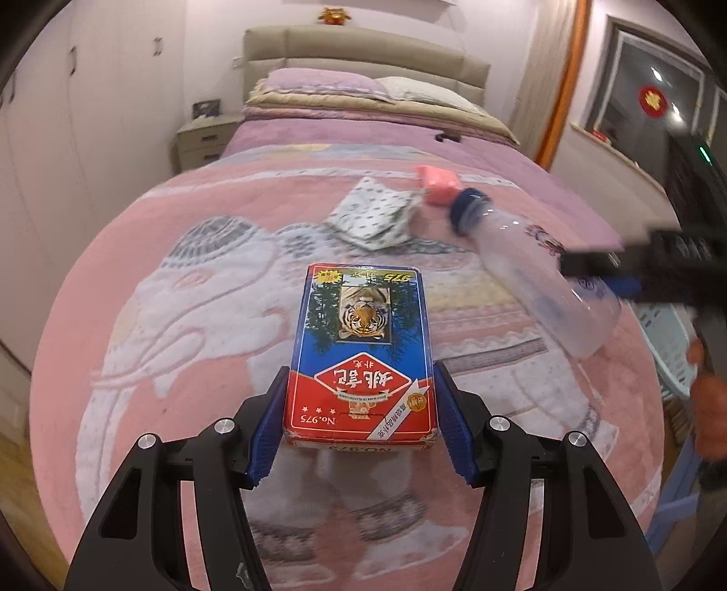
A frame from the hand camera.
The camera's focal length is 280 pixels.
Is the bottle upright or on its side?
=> The bottle is lying on its side.
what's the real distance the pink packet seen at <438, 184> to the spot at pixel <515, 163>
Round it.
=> 134 cm
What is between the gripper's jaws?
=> A red and blue playing-card box with a tiger picture is between the jaws.
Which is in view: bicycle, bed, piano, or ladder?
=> Bed
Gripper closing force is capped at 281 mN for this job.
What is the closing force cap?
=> 281 mN
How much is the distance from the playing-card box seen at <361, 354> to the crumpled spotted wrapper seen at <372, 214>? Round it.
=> 13 cm
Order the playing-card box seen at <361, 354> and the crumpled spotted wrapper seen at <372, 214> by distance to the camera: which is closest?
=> The playing-card box
